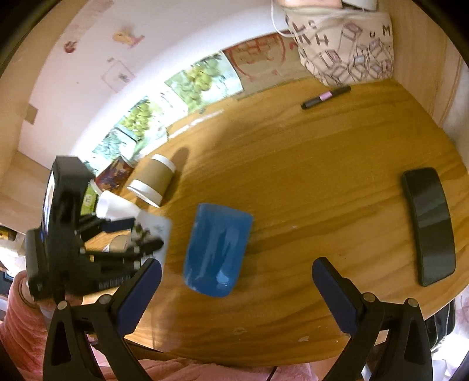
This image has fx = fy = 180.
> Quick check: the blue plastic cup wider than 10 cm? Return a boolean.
False
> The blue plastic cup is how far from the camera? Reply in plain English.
Close to 19.3 cm.
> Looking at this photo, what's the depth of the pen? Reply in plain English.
Estimated at 23.6 cm.
